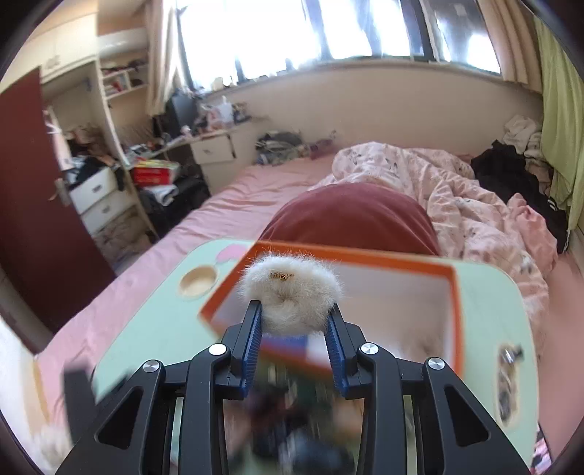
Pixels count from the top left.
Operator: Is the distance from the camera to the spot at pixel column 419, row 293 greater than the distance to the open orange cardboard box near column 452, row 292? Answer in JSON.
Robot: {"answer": true}
